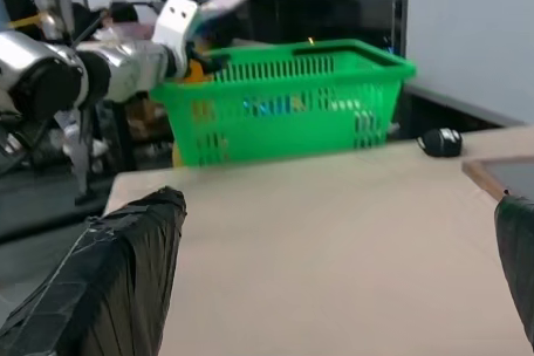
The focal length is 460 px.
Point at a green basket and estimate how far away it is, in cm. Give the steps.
Location: (294, 100)
Opposite edges: (168, 112), (400, 88)
Size in pixels = √((400 − 168)² + (112 − 88)²) = 233 px
True size ≈ 34.8 cm
Distance from the camera = focal length × true size ÷ size in pixels = 460 × 34.8 ÷ 233 = 68.7 cm
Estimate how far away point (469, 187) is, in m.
0.560
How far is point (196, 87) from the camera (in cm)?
61.8
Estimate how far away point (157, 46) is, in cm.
59.7
